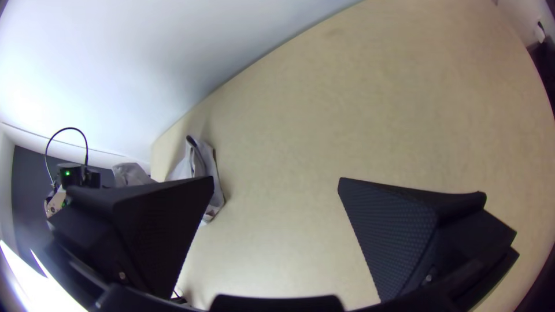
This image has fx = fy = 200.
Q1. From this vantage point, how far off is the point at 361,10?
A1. Looks like 26.8 centimeters.

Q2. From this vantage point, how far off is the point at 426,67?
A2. Looks like 19.5 centimeters.

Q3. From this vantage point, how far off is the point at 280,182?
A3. Looks like 31.0 centimeters.

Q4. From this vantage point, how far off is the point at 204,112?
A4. Looks like 51.0 centimeters.

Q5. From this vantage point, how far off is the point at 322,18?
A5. Looks like 35.1 centimeters.

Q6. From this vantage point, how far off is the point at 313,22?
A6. Looks like 35.9 centimeters.

